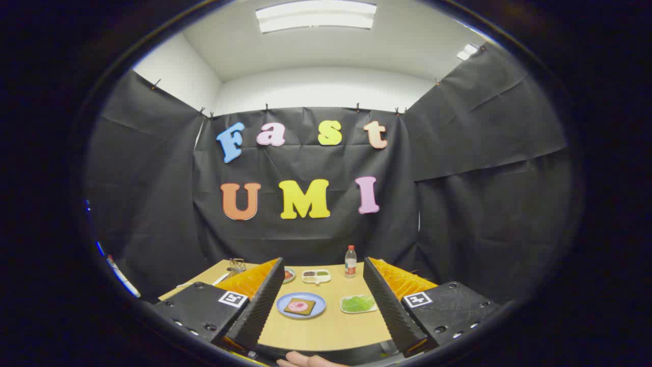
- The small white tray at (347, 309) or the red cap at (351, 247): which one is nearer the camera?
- The small white tray.
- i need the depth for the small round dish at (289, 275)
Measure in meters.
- 0.771 meters.
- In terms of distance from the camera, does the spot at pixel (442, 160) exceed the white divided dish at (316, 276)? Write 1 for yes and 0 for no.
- 1
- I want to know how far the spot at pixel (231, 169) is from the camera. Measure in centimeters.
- 108.7 centimeters.
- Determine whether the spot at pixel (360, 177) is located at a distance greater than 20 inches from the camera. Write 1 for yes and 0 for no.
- 1
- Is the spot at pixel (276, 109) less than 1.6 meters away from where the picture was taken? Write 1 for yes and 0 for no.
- 1
